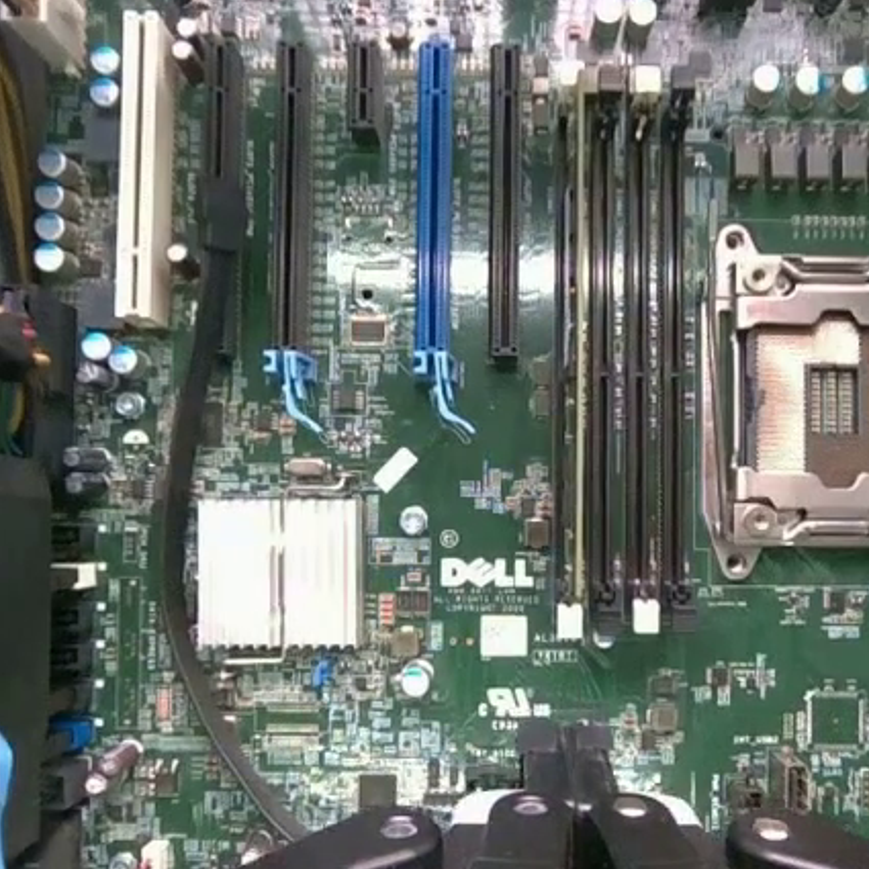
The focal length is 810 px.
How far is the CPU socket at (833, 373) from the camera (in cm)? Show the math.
Physical span: about 8.3 cm
Opposite edges: (832, 259), (835, 547)
Span in pixels = sqrt((835 - 832)^2 + (547 - 259)^2) = 288 px
Depth = focal length * physical span / span in pixels = 810 * 8.3 / 288 = 23.3 cm
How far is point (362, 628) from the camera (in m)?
0.23
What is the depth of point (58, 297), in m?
0.23
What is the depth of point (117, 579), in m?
0.23
